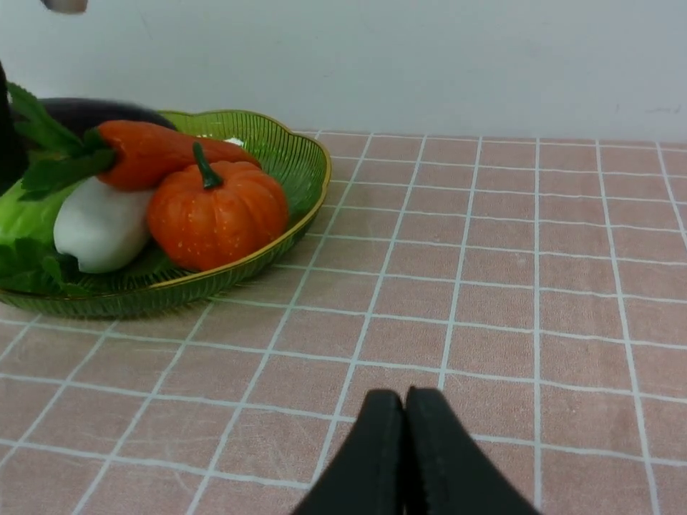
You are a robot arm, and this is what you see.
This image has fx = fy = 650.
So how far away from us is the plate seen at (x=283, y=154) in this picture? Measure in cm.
50.0 cm from the camera.
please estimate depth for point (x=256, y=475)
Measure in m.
Point (x=256, y=475) sits about 0.290 m away.
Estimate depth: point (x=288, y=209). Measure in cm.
Estimated at 42.6 cm.
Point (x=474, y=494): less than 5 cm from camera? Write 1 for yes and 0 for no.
0
